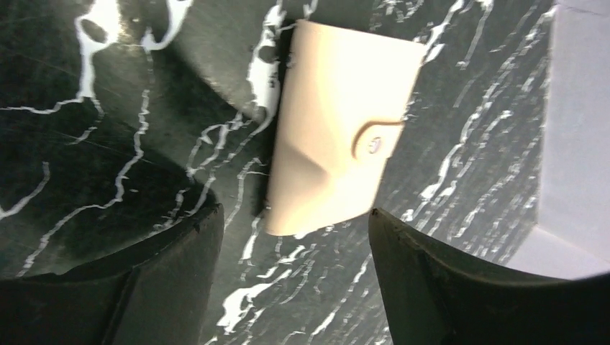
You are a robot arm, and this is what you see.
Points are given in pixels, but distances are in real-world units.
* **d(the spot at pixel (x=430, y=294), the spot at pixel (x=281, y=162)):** 9 cm.
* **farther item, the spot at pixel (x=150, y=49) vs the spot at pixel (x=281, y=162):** The spot at pixel (x=281, y=162).
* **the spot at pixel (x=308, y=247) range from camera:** 22 cm.
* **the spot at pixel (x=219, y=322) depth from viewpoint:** 19 cm.
